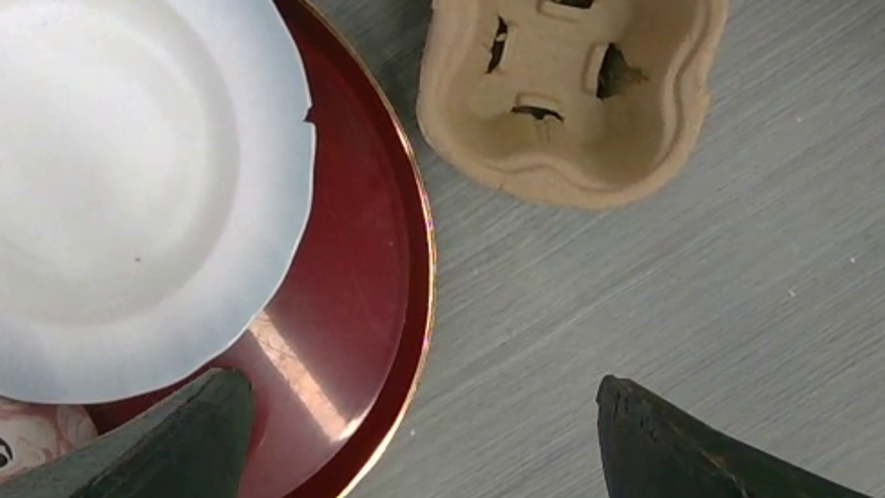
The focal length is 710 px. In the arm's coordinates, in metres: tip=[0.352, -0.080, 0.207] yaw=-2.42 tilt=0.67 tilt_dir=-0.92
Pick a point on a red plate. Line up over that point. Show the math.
Red plate: at (364, 348)
Spot straight below the gripper: (400, 253)
Error right in the picture: about -0.018 m
Error up in the picture: about -0.046 m
Picture right, in the arm's axes = (cos(yaw), sin(yaw)) = (cos(-2.42), sin(-2.42)) = (-0.751, -0.661)
Picture up, in the arm's axes = (-sin(yaw), cos(yaw)) = (0.661, -0.751)
Move = error right * picture right + error up * picture up = -0.018 * (-0.751, -0.661) + (-0.046) * (0.661, -0.751) = (-0.017, 0.046) m
Target = tip + move = (0.352, -0.080) + (-0.017, 0.046) = (0.335, -0.034) m
Length of the move = sqrt((-0.017)^2 + 0.046^2) = 0.049 m
Already lined up (within 0.02 m)? 0.049 >= 0.02, so no
